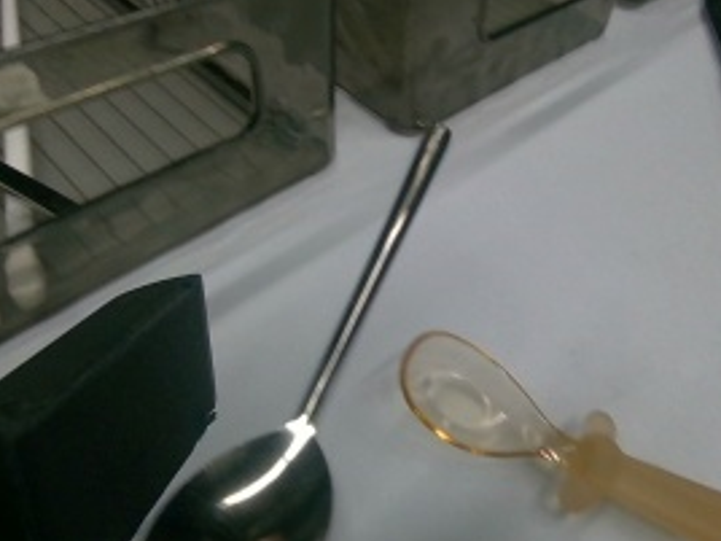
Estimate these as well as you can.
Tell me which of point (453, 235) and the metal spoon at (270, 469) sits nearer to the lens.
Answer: metal spoon at (270, 469)
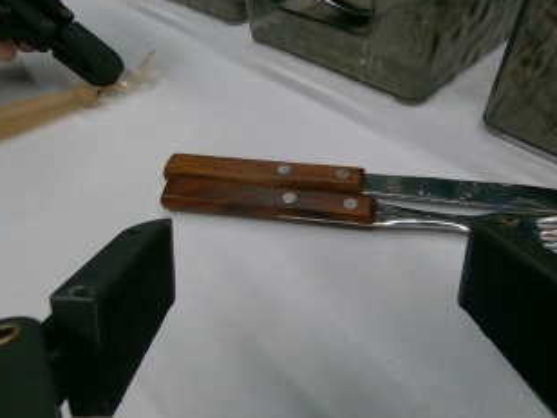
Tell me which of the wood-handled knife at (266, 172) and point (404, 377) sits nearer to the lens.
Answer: point (404, 377)
